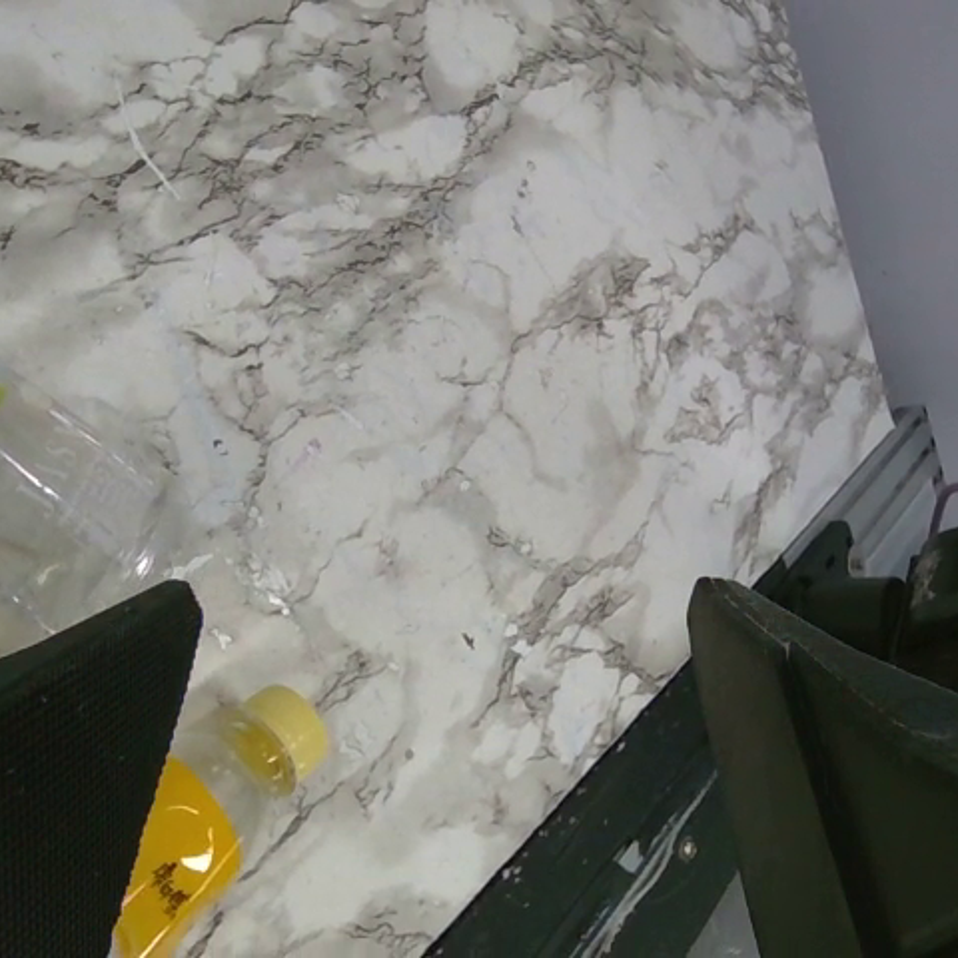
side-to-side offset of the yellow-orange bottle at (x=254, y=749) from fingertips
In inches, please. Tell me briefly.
That's 2.4 inches to the left.
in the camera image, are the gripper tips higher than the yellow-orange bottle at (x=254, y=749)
Yes.
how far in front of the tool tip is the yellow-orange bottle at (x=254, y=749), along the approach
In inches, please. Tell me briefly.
That'd be 0.9 inches.
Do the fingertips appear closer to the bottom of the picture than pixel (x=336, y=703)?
No.
